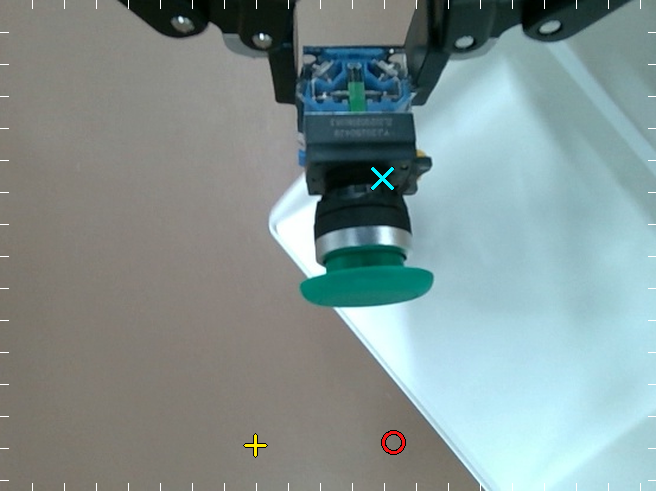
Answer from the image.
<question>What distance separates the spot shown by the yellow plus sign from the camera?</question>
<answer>39.5 centimeters</answer>
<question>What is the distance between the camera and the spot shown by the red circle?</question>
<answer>38.7 centimeters</answer>
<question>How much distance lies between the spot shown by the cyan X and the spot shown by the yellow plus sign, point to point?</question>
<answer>33.6 centimeters</answer>
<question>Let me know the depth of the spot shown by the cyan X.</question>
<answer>13.0 centimeters</answer>
